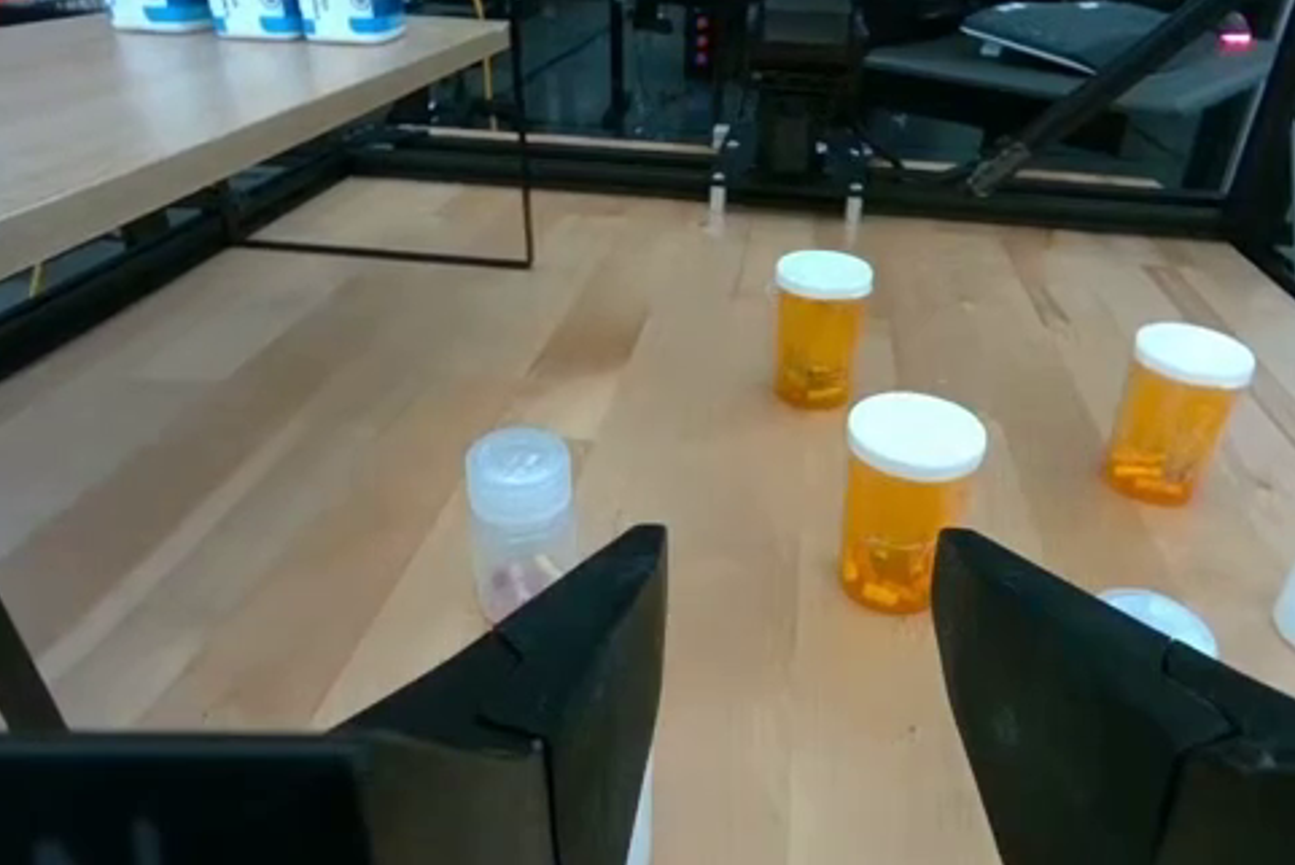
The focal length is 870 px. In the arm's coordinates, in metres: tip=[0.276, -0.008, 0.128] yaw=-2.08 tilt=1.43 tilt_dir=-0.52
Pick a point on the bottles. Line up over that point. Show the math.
Bottles: pixel (908, 499)
Spot straight below the gripper: below the image
Gap right in the image: about 0.054 m
Gap up in the image: about 0.150 m
Image right, in the arm's axes = (cos(yaw), sin(yaw)) = (cos(-2.08), sin(-2.08)) = (-0.487, -0.873)
Image up, in the arm's axes = (-sin(yaw), cos(yaw)) = (0.873, -0.487)
Move = gap right * image right + gap up * image up = 0.054 * (-0.487, -0.873) + 0.150 * (0.873, -0.487) = (0.105, -0.120) m
Goal = tip + move = (0.276, -0.008) + (0.105, -0.120) = (0.381, -0.128) m
Distance to move = sqrt(0.105^2 + (-0.120)^2) = 0.159 m
Lined up before moving (within 0.02 m)? 0.159 >= 0.02, so no
